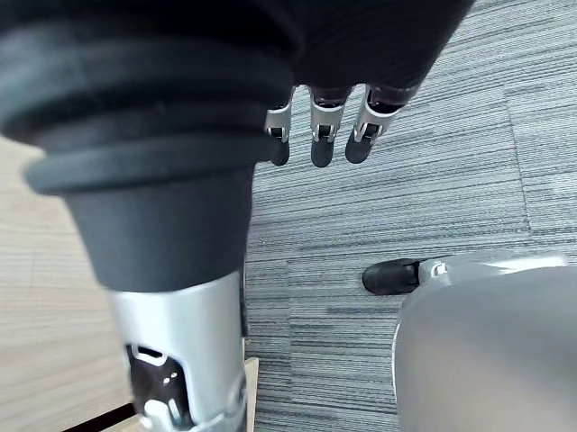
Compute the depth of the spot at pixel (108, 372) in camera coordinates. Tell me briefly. Close to 0.320 m.
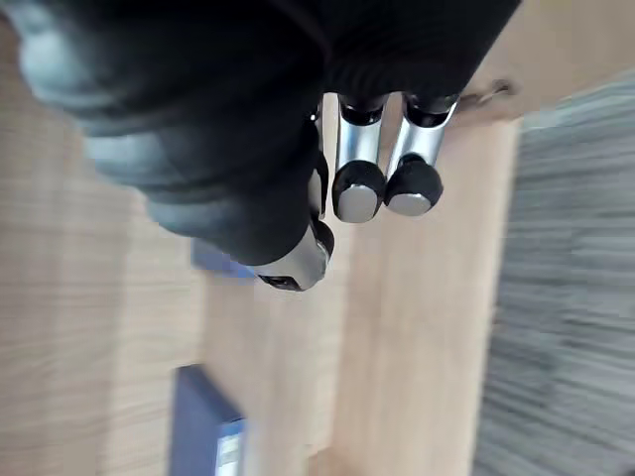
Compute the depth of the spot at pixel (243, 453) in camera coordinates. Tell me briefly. Close to 0.426 m.
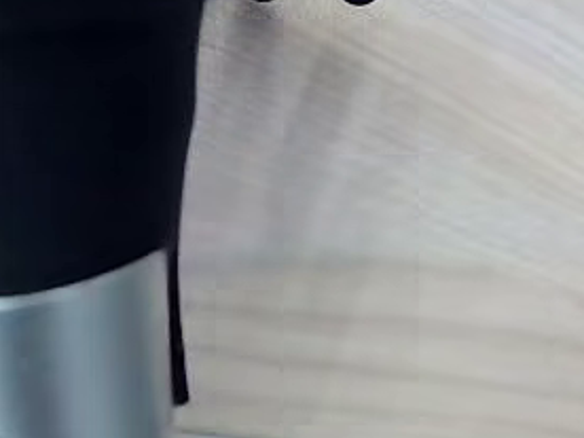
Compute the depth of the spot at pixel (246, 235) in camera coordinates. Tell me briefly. Close to 0.196 m.
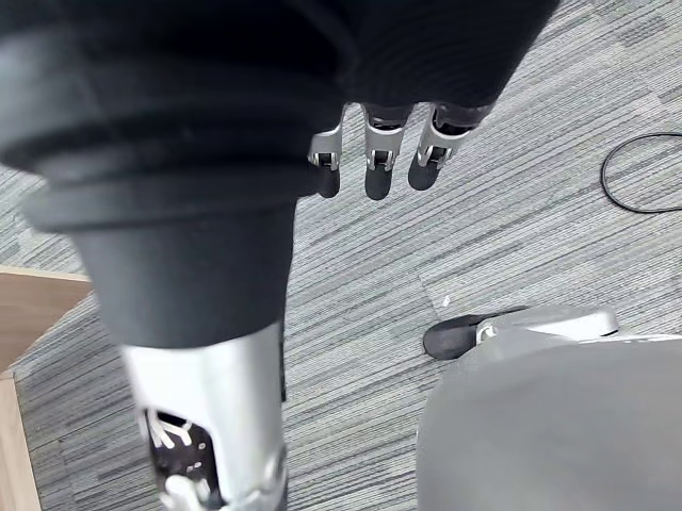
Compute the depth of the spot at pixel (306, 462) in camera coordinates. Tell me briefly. Close to 0.617 m.
